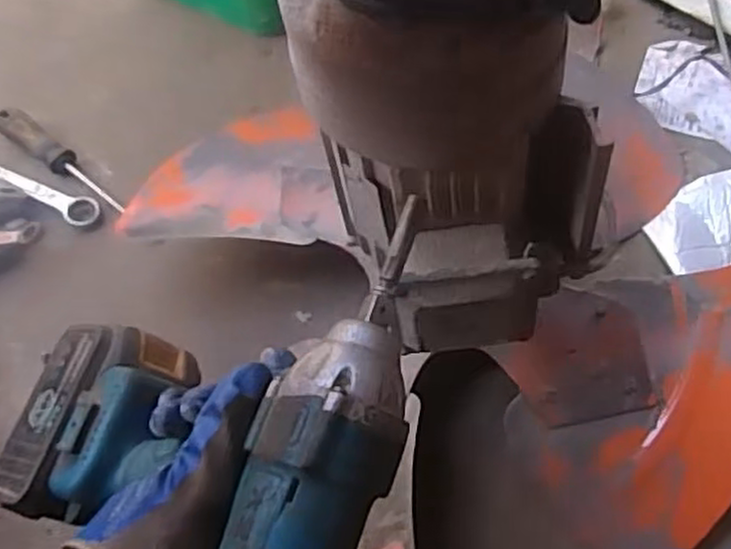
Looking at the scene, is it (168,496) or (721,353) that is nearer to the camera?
(168,496)

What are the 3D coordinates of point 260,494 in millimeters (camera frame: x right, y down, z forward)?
(-43, 94, 331)

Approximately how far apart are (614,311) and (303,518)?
363mm

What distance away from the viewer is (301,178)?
73.8 cm

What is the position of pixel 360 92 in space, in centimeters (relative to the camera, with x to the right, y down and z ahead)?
(-0.1, -9.5, 38.6)

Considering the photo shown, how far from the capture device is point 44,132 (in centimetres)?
84.8

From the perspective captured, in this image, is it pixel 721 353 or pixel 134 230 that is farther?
pixel 134 230

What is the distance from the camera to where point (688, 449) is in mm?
548

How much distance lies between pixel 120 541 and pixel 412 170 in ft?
0.768

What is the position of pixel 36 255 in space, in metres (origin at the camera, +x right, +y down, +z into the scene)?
(-0.318, -0.021, 0.787)

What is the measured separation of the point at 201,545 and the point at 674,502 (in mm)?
370

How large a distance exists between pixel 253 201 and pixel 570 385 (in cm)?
33.5

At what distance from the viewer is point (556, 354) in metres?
0.597

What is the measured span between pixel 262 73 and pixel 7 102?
29.1 centimetres

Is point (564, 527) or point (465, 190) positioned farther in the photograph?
point (564, 527)

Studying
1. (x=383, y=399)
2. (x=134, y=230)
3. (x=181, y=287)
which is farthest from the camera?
(x=181, y=287)

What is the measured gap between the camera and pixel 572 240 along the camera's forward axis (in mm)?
479

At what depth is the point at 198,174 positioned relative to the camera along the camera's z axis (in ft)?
2.421

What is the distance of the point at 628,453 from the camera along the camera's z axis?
56.6cm

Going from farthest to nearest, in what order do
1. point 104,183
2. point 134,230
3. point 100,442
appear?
point 104,183
point 134,230
point 100,442

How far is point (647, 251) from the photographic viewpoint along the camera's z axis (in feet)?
2.265

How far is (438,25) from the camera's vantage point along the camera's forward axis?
13.36 inches
